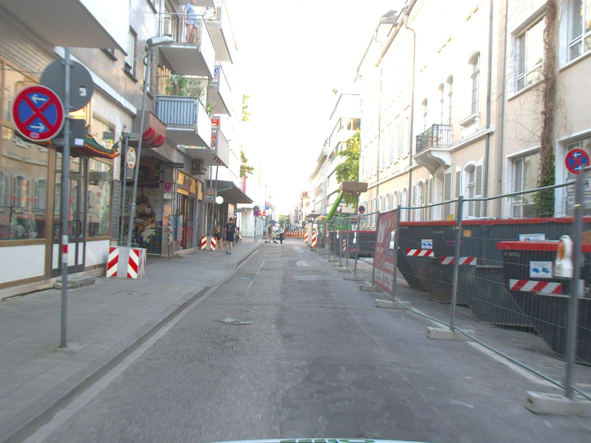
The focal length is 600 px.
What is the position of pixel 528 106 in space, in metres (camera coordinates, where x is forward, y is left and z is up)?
(18.09, -7.06, 3.33)

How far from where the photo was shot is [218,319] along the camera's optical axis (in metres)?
10.1

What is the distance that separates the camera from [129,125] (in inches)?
677

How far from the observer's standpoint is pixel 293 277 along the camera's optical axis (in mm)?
20038

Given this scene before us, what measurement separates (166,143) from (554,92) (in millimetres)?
11964

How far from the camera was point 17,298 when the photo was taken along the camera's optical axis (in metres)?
10.3

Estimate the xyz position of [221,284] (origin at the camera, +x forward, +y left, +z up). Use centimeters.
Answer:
(1730, 216, -174)

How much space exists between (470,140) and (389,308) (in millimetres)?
12282

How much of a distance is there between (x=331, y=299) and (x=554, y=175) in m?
7.37

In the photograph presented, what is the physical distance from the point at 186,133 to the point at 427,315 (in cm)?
1235

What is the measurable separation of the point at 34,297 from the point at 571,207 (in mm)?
11445

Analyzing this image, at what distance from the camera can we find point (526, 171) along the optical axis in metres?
18.7

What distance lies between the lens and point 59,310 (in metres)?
9.61

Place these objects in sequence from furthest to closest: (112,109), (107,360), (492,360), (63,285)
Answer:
(112,109) → (63,285) → (492,360) → (107,360)

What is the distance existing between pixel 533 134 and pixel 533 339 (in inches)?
382

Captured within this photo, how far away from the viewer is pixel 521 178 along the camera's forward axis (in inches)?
766

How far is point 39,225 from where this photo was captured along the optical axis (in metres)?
11.5

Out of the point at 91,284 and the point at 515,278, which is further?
the point at 91,284

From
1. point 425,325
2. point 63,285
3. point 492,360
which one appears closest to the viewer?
point 492,360

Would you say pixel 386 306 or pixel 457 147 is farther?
pixel 457 147

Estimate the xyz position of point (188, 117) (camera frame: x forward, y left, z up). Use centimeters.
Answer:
(2077, 372, 344)

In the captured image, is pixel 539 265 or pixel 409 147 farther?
pixel 409 147

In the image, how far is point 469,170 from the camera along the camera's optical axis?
2349 centimetres
